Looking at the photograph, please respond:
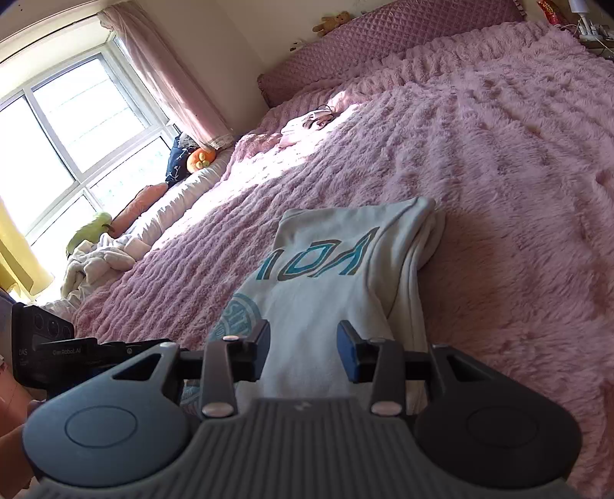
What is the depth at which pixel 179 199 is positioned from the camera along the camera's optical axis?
1.493m

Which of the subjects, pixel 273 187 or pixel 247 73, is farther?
pixel 247 73

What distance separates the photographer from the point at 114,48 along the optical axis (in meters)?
1.709

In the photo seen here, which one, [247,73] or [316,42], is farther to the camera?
[247,73]

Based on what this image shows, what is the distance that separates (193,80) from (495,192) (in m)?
2.066

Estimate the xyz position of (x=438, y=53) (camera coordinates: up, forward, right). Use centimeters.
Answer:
(108.8, 110.3, 71.5)

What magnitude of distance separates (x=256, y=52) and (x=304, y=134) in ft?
5.304

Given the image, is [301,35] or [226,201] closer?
[226,201]

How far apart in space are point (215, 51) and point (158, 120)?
2.778ft

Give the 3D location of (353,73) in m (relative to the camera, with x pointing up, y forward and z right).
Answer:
(1.266, 1.653, 0.343)

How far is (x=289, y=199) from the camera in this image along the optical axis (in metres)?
0.655

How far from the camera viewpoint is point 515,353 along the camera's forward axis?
0.487 ft

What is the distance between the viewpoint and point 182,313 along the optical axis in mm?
494

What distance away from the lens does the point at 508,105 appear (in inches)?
16.58

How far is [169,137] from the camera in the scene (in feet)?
7.544

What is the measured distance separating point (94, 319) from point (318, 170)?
94.6 cm

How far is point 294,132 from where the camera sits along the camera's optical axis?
1378 millimetres

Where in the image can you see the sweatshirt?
(329,280)
